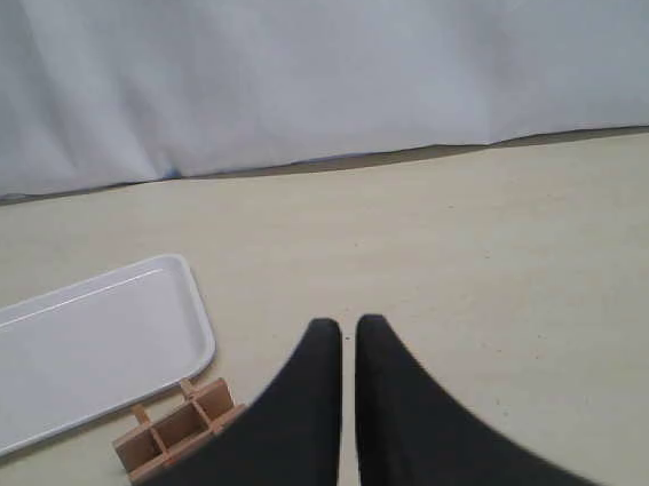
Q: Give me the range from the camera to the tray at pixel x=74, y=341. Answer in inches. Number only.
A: 19.1
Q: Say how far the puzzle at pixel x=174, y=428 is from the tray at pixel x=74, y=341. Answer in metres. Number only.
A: 0.168
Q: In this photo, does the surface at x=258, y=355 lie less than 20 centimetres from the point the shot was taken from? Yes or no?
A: No.
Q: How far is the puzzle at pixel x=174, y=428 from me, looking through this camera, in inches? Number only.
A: 14.5
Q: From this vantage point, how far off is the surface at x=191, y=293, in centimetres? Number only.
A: 50.1
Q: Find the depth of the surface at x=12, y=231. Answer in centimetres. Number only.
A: 70.3
